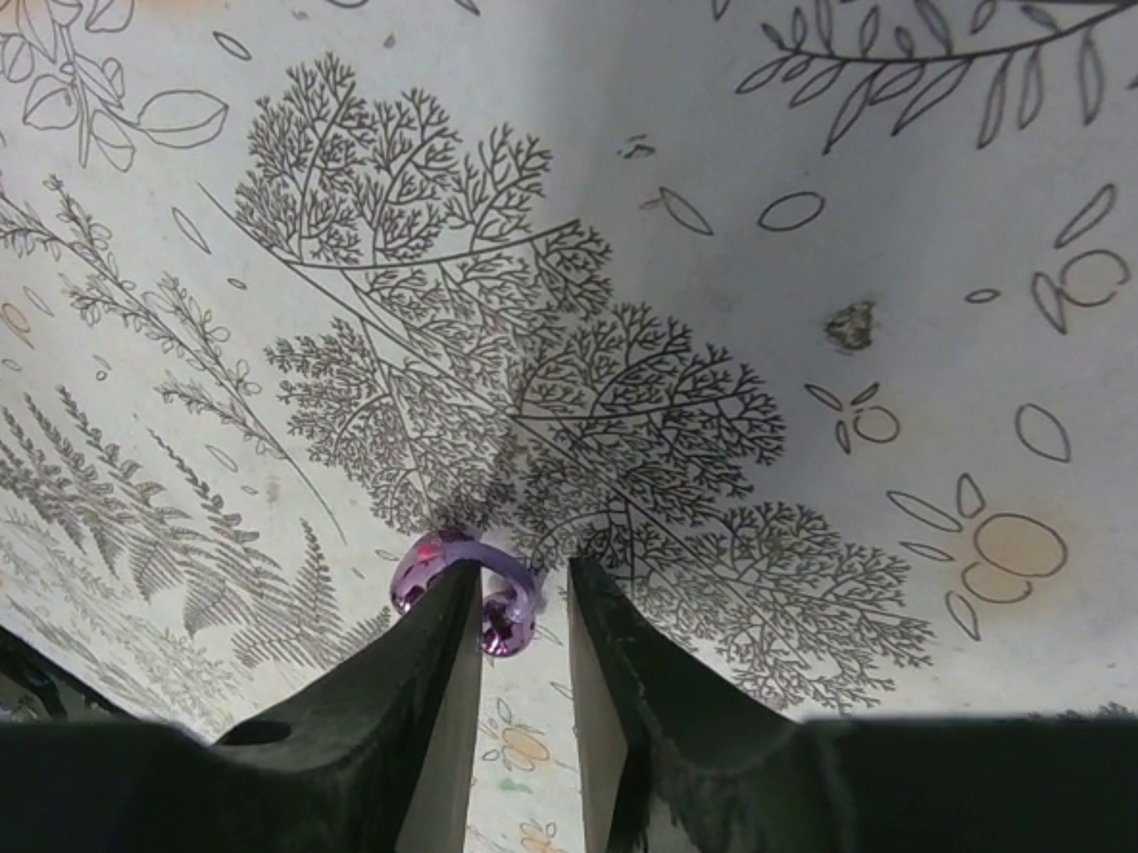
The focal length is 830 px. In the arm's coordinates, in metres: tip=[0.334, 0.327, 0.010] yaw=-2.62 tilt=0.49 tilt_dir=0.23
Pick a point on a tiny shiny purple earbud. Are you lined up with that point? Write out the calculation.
Tiny shiny purple earbud: at (512, 596)
Spot straight below the gripper: (538, 551)
Offset right in the picture: about -0.004 m
Offset up in the picture: about -0.011 m
Picture right, in the arm's axes = (cos(yaw), sin(yaw)) = (cos(-2.62), sin(-2.62)) = (-0.867, -0.498)
Picture up, in the arm's axes = (-sin(yaw), cos(yaw)) = (0.498, -0.867)
Move = offset right * picture right + offset up * picture up = -0.004 * (-0.867, -0.498) + (-0.011) * (0.498, -0.867) = (-0.002, 0.012) m
New position = tip + move = (0.334, 0.327) + (-0.002, 0.012) = (0.332, 0.339) m
Distance to move = sqrt((-0.002)^2 + 0.012^2) = 0.012 m
Lined up (within 0.02 m)? 0.012 < 0.02, so yes
